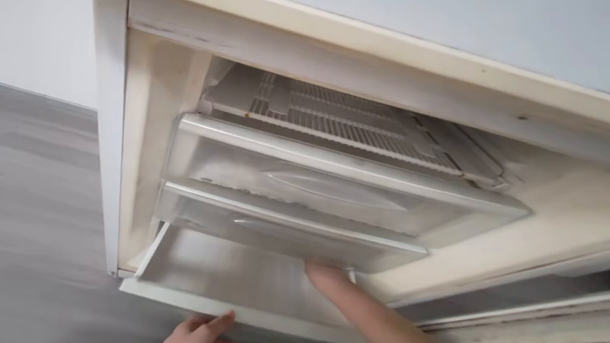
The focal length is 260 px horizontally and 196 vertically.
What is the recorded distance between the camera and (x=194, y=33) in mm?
128

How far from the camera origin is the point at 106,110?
17.7 centimetres

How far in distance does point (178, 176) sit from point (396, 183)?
254 millimetres

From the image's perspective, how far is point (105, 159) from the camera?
23.4cm

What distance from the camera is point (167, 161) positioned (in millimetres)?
294

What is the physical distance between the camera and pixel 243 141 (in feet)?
0.82

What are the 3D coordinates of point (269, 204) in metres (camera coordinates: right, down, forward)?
(-0.047, 0.054, 0.353)

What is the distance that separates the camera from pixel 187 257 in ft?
2.02

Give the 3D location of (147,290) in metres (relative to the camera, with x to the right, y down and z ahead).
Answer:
(-0.224, 0.223, 0.381)

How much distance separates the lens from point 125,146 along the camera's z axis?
0.22m

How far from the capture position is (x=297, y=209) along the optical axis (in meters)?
0.36

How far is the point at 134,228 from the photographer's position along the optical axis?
0.40 m

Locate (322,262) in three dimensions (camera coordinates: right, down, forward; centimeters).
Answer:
(2.1, 20.4, 53.5)
